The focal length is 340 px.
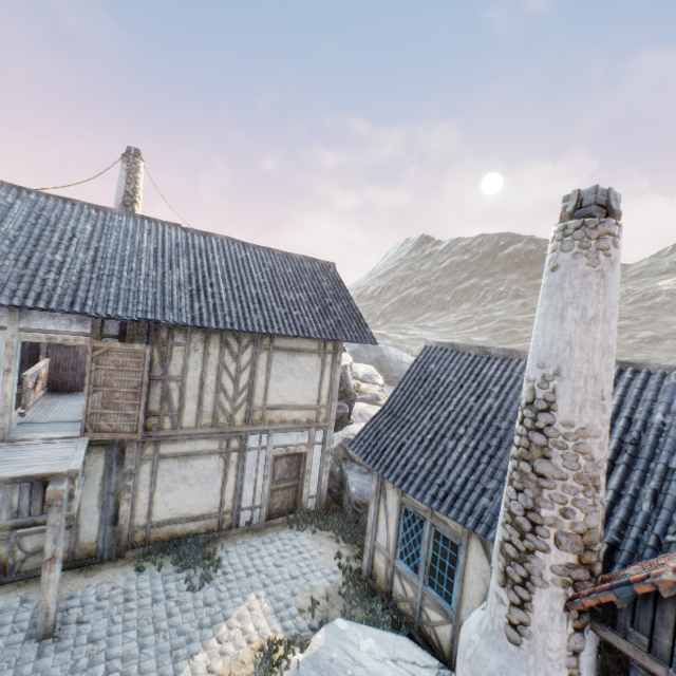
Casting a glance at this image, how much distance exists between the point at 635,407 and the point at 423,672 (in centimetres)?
577

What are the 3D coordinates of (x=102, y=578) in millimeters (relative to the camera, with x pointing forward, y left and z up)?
(7570, 5264, -5382)

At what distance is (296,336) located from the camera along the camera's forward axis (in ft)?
31.6

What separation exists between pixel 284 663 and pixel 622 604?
17.6ft

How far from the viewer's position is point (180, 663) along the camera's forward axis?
19.4 ft

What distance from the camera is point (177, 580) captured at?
7750 mm

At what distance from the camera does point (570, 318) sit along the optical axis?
3.99 meters

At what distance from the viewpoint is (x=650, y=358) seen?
4294 cm

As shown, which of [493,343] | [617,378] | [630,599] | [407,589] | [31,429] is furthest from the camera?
[493,343]

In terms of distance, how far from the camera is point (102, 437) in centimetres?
770

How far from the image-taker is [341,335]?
10562mm

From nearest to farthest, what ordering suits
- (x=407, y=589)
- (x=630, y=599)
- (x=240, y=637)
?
(x=630, y=599) < (x=240, y=637) < (x=407, y=589)

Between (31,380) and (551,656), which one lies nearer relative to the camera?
(551,656)

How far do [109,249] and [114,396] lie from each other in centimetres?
383

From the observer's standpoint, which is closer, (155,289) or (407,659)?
(407,659)

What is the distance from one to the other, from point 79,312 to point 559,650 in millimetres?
9382

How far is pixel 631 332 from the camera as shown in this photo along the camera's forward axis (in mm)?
52000

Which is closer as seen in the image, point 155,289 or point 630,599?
point 630,599

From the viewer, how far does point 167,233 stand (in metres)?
10.4

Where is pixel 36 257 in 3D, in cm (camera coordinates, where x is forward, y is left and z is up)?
(751, 670, 180)

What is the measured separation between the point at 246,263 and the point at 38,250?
17.1 feet

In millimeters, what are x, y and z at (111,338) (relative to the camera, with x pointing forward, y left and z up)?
(7844, 5258, -12)

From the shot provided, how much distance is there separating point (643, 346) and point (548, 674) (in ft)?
193
